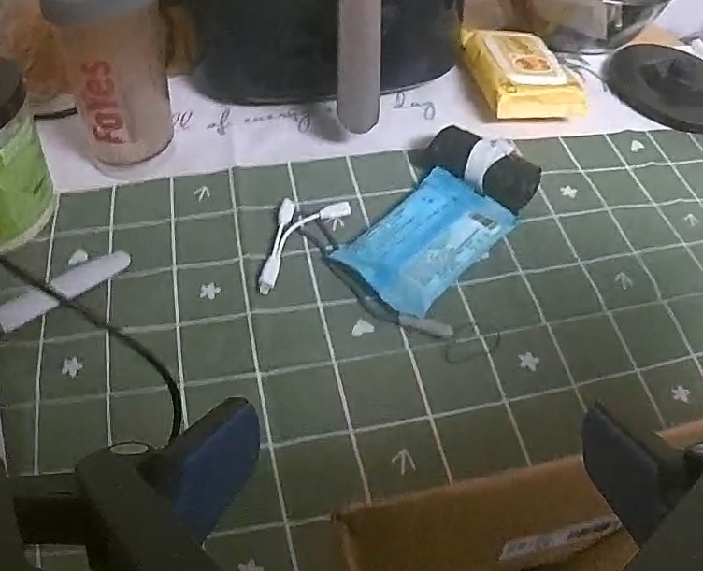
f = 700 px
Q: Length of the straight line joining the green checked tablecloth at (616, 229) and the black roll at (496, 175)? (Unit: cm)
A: 10.6
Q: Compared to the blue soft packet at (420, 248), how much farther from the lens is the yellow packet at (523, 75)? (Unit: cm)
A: 11.1
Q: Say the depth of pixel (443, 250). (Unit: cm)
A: 47.7
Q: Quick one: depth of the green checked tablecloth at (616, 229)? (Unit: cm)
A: 51.5
